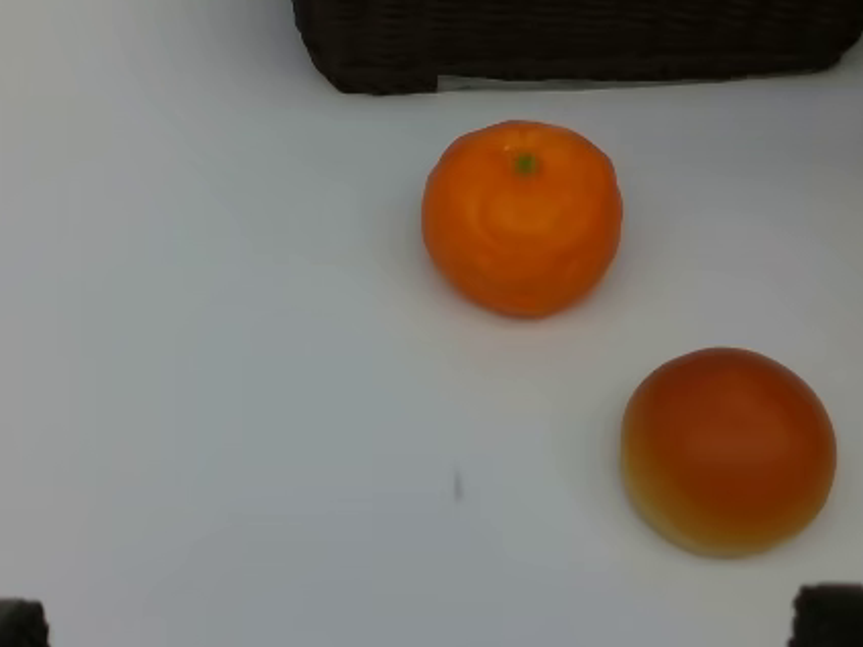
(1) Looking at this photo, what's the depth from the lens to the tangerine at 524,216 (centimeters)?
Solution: 41.1 cm or so.
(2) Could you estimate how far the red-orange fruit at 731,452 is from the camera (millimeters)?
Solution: Its depth is about 355 mm.
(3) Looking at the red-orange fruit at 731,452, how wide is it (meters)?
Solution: About 0.061 m across.
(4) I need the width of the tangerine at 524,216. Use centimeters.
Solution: Close to 6.8 cm.
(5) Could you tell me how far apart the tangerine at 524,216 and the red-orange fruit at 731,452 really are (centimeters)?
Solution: That's roughly 10.6 cm.
